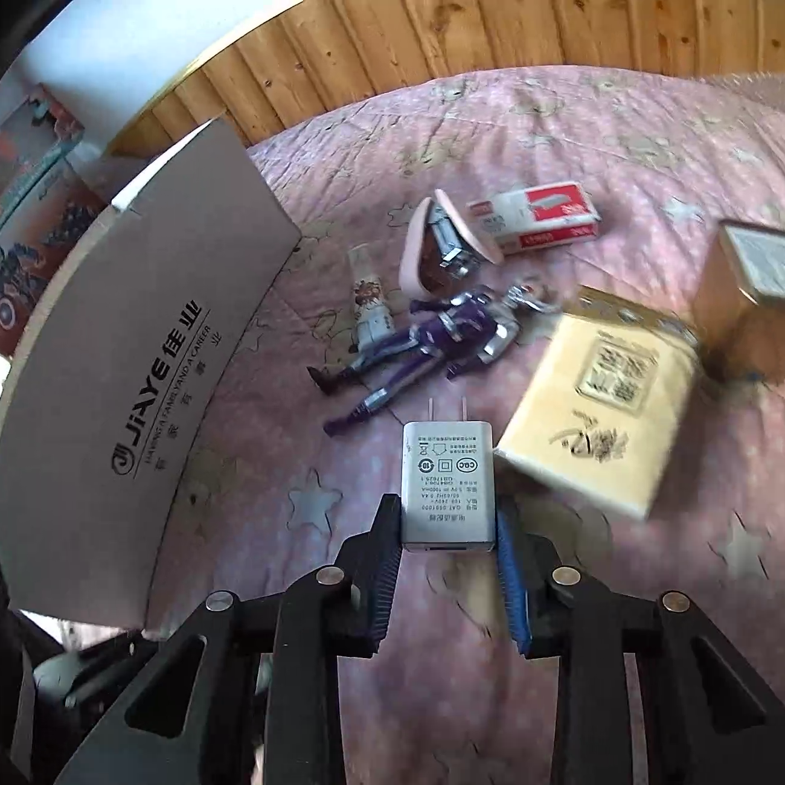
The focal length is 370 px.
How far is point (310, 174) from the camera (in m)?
0.305
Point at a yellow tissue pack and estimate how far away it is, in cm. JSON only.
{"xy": [604, 399], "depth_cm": 10.9}
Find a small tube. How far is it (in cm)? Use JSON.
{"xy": [369, 305], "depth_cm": 17.6}
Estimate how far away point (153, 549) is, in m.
0.159
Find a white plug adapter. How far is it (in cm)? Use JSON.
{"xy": [447, 483], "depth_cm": 11.3}
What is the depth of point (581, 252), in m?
0.169
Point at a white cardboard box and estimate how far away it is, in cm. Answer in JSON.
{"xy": [145, 375], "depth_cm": 14.9}
